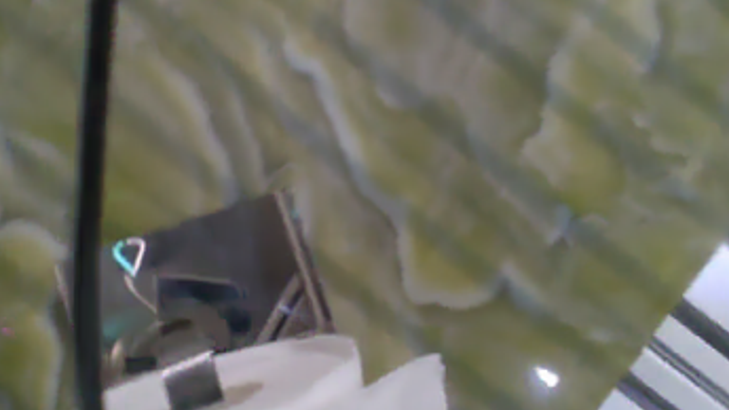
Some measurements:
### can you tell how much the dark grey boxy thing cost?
no, there's nothing in the photo that shows its price.

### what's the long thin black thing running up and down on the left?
it looks like a black cable or thin rod, though it's too blurry to say which.

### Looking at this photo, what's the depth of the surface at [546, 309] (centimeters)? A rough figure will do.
41

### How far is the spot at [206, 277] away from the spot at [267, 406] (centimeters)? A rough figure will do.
12

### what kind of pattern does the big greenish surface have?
it has wavy, marble-like patches of green and grey with pale edges.

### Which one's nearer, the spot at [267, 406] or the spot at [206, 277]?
spot at [267, 406]

